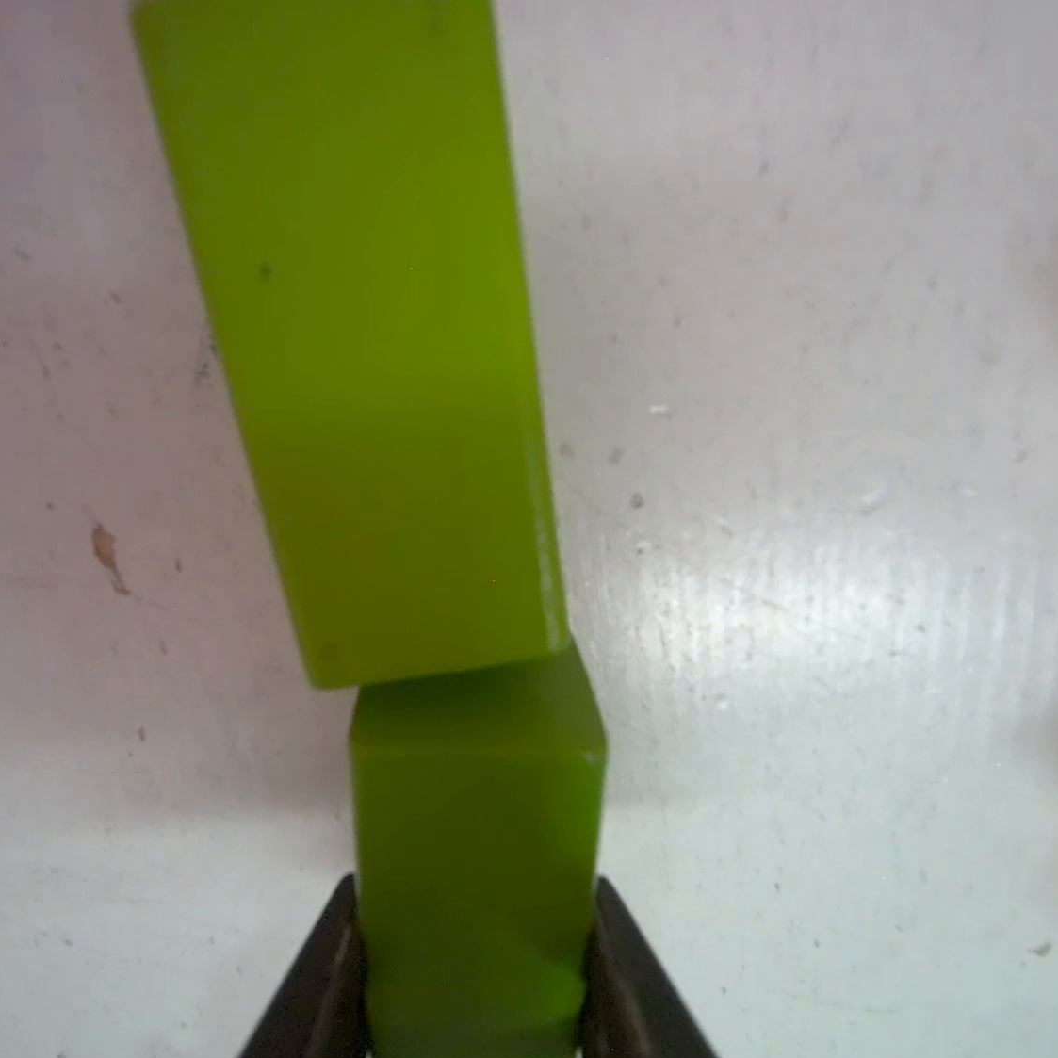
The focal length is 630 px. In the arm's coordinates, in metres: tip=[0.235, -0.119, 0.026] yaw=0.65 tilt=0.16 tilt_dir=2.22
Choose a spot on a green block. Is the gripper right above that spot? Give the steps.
Green block: at (476, 784)
Where the gripper would land: (467, 913)
Offset right in the picture ≈ 0.001 m
Offset up in the picture ≈ 0.033 m
Picture right, in the arm's axes = (cos(yaw), sin(yaw)) = (cos(0.65), sin(0.65)) = (0.796, 0.605)
Picture up, in the arm's axes = (-sin(yaw), cos(yaw)) = (-0.605, 0.796)
Move = offset right × picture right + offset up × picture up = 0.001 × (0.796, 0.605) + 0.033 × (-0.605, 0.796) = (-0.019, 0.027) m
Goal = tip + move = (0.235, -0.119) + (-0.019, 0.027) = (0.216, -0.092) m
Length of the move = √((-0.019)² + 0.027²) = 0.033 m
Lined up (within 0.02 m)? 0.033 ≥ 0.02, so no
